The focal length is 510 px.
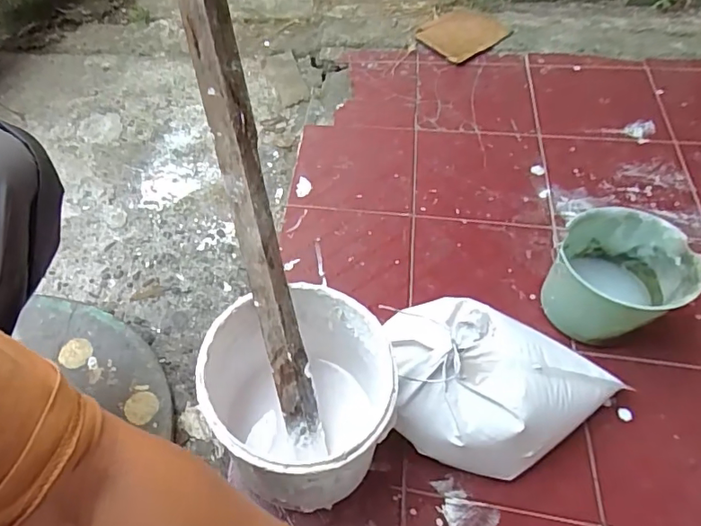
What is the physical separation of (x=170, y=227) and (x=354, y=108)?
0.424m

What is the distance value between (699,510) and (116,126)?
1.098 meters

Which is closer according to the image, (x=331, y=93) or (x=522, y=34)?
(x=331, y=93)

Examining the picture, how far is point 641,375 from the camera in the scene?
0.713 metres

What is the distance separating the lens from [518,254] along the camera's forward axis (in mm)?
806

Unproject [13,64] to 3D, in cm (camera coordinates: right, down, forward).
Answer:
(-88.3, -52.4, 118.9)

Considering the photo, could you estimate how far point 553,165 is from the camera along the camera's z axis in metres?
0.929

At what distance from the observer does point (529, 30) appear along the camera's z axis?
117.9 cm

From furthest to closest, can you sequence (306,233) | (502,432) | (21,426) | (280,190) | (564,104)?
(564,104) > (280,190) > (306,233) > (502,432) > (21,426)

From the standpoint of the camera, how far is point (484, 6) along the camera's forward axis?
123.8 cm

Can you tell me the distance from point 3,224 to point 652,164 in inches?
37.52

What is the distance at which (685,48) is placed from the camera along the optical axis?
3.823 ft

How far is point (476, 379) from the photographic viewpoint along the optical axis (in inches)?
22.98

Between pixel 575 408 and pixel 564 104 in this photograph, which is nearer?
pixel 575 408

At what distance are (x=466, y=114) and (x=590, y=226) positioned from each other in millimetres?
362

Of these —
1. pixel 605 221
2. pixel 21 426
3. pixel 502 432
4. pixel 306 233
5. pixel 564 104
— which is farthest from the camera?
pixel 564 104

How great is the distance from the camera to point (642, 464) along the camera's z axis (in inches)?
25.71

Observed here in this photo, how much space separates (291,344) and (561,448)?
0.344 meters

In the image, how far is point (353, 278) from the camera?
76.6 cm

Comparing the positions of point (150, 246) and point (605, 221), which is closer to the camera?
point (605, 221)

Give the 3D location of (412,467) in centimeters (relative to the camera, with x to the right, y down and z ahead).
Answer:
(6.2, 23.3, 61.7)

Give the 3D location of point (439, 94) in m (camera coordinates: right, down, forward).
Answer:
(0.157, -0.324, 1.028)

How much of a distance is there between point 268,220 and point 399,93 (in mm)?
637
